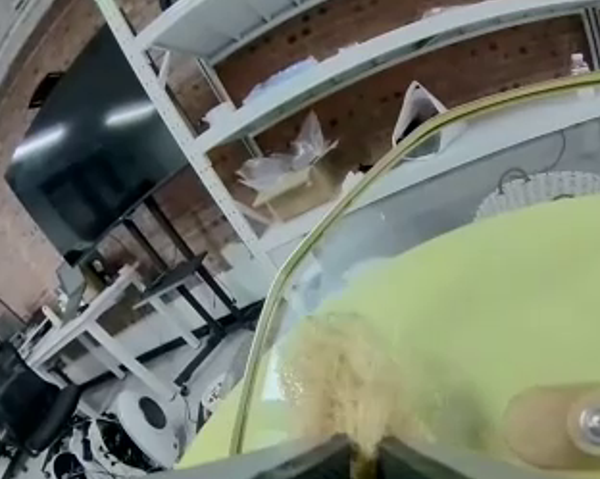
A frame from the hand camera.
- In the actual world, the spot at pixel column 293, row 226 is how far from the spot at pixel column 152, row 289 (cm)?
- roughly 96.5 centimetres
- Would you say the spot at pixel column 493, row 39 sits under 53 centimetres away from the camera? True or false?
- false
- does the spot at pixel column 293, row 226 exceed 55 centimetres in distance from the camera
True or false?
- true
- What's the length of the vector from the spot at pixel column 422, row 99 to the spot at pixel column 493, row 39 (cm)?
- roughly 81.8 centimetres
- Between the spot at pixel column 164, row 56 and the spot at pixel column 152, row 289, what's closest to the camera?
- the spot at pixel column 164, row 56
